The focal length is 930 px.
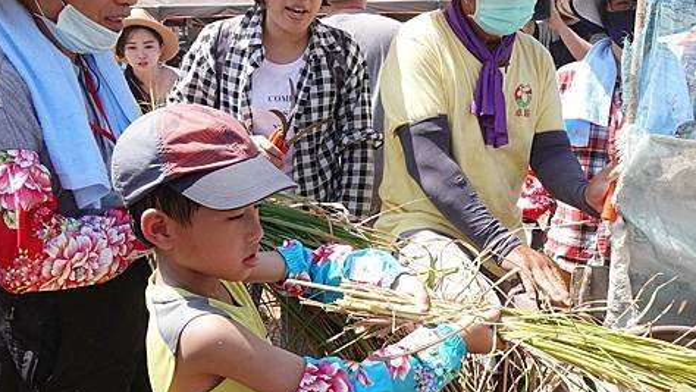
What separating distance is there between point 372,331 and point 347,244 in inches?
13.4

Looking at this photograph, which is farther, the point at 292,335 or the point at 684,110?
the point at 292,335

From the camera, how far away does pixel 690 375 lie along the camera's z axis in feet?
4.53

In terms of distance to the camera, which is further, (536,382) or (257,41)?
(257,41)

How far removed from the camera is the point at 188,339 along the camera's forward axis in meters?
1.46

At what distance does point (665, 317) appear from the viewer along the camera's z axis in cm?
177

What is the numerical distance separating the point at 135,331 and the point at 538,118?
48.3 inches

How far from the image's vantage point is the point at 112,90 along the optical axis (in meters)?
2.23

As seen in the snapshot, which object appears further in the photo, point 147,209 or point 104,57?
point 104,57

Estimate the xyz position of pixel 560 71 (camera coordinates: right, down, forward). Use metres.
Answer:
(0.83, -0.49, 3.62)

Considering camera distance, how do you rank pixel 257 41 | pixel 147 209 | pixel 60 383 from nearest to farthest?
pixel 147 209 → pixel 60 383 → pixel 257 41

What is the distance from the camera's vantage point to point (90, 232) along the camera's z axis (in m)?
1.90

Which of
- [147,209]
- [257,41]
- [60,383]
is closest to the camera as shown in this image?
[147,209]

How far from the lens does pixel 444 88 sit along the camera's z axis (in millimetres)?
2415

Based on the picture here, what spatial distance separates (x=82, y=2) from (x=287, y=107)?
787 mm

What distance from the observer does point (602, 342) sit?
149 centimetres

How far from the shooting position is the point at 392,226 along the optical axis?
97.3 inches

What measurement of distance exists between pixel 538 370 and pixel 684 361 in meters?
0.29

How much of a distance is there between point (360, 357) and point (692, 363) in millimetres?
781

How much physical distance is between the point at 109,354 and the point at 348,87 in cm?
111

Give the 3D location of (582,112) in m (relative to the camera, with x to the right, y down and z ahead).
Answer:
(0.81, -0.29, 3.18)

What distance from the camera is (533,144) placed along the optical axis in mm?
2619

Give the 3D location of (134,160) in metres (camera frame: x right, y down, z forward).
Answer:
(-0.34, -0.06, 1.51)
